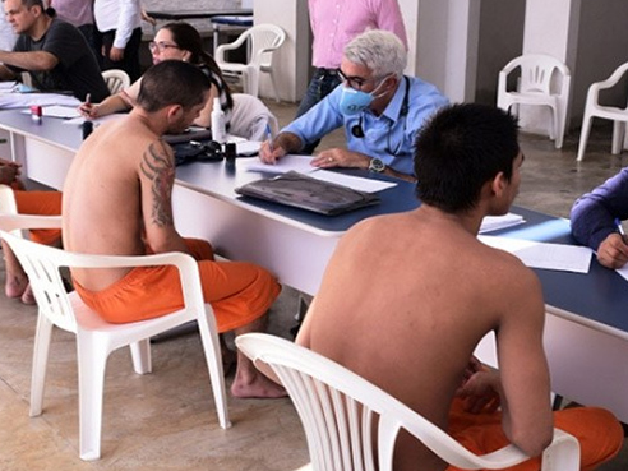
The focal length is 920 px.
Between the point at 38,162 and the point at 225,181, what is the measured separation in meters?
1.55

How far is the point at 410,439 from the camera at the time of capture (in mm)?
1756

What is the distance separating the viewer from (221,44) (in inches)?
420

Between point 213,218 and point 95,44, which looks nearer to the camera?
point 213,218

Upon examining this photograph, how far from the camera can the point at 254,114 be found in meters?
4.23

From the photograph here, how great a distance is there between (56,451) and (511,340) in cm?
165

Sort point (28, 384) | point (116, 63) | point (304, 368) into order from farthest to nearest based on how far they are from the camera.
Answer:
point (116, 63), point (28, 384), point (304, 368)

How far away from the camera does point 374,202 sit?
9.58 ft

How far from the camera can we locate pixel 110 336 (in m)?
2.65

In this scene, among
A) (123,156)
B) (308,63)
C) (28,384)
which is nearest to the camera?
(123,156)

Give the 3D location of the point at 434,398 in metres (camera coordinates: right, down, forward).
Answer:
(0.23, 0.31, 1.75)

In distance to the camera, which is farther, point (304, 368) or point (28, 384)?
point (28, 384)

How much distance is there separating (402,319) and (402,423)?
19 centimetres

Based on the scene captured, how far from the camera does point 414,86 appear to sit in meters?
3.51

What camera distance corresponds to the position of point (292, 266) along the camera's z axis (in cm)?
310

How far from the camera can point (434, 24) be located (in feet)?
27.3

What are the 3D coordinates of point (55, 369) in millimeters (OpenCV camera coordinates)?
(-942, 489, 3310)

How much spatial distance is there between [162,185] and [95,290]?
389mm

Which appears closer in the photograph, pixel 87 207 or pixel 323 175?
pixel 87 207

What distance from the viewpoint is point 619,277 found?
2.29m

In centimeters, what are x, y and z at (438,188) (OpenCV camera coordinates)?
(24, -9, 176)

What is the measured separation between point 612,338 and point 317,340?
695mm

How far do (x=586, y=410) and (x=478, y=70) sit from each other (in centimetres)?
781
